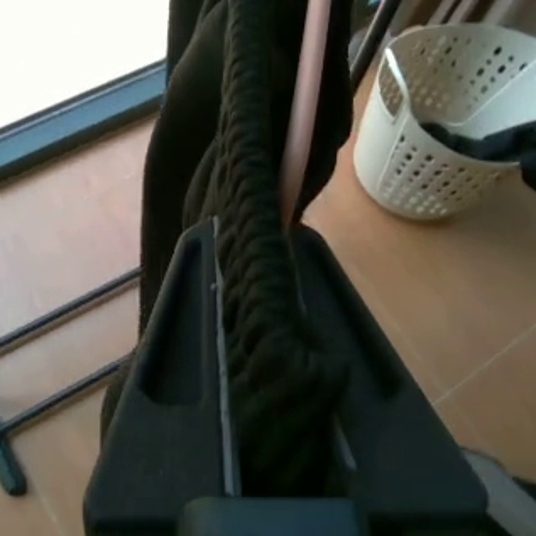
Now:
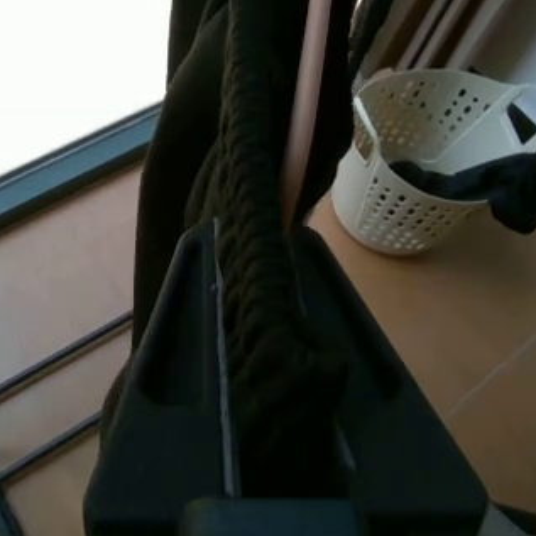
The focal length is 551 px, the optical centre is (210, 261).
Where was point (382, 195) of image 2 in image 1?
[409, 154]
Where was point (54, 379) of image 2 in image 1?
[63, 331]
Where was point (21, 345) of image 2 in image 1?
[29, 296]
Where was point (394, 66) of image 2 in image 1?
[426, 22]
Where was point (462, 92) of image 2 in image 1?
[497, 50]
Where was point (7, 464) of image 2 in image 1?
[13, 413]
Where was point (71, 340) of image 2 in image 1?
[81, 293]
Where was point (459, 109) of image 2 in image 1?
[492, 68]
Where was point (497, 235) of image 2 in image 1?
[526, 201]
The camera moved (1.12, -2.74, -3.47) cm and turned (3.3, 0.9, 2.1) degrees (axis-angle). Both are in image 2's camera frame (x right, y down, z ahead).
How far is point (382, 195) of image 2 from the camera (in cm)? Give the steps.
Same point in image 1: (409, 154)
Lens distortion: small
Without the rotation = (409, 154) rotated by (-3.3, -0.9, -2.1) degrees = (394, 180)
Parallax in y = 180 - 195 = -15 px
Pixels from centre = 180 - 261 = -81 px
Depth = (focal length * move down - pixels from centre * move ahead) / parallax = (551 * (-2.74) - (-81) * (-3.47)) / (-15) = (-1509.74 - 281.07) / (-15) = -1790.81 / (-15) = 119.4 cm
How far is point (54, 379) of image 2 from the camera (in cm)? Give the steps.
Same point in image 1: (63, 331)
Lens distortion: small
Without the rotation = (63, 331) rotated by (-3.3, -0.9, -2.1) degrees = (56, 369)
Parallax in y = 369 - 379 = -10 px
Pixels from centre = 369 - 261 = 108 px
Depth = (focal length * move down - pixels from centre * move ahead) / parallax = (551 * (-2.74) - 108 * (-3.47)) / (-10) = (-1509.74 - (-374.76)) / (-10) = -1134.98 / (-10) = 113.5 cm
